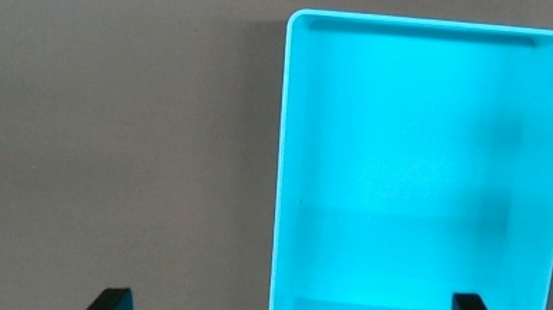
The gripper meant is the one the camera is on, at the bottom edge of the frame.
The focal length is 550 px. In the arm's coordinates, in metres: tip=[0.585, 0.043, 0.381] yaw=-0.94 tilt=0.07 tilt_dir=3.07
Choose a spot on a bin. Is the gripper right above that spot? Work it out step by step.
Bin: at (435, 23)
Spot straight below the gripper: (335, 102)
Gap right in the image ≈ 0.083 m
Gap up in the image ≈ 0.078 m
Image right, in the arm's axes = (cos(yaw), sin(yaw)) = (cos(-0.94), sin(-0.94)) = (0.590, -0.808)
Image up, in the arm's axes = (-sin(yaw), cos(yaw)) = (0.808, 0.590)
Move = gap right * image right + gap up * image up = 0.083 * (0.590, -0.808) + 0.078 * (0.808, 0.590) = (0.112, -0.021) m
Target = tip + move = (0.585, 0.043) + (0.112, -0.021) = (0.697, 0.022) m
Length of the move = sqrt(0.112^2 + (-0.021)^2) = 0.114 m
Lined up (within 0.02 m)? 0.114 >= 0.02, so no
